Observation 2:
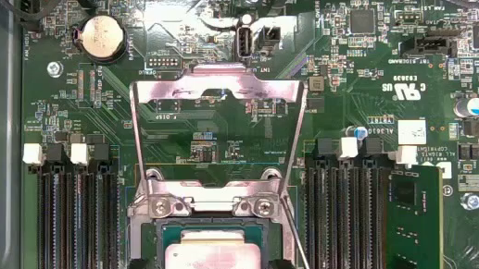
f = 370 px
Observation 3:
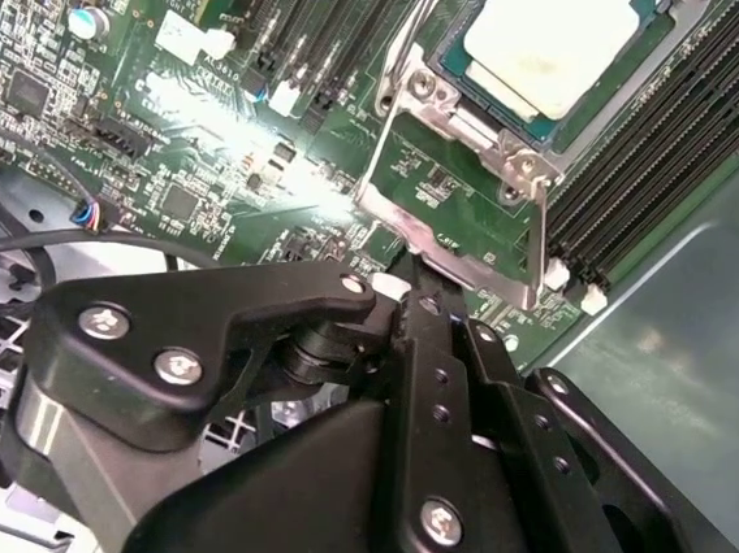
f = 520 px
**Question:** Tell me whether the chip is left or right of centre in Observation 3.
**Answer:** left

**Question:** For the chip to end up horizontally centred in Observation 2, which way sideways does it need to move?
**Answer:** left

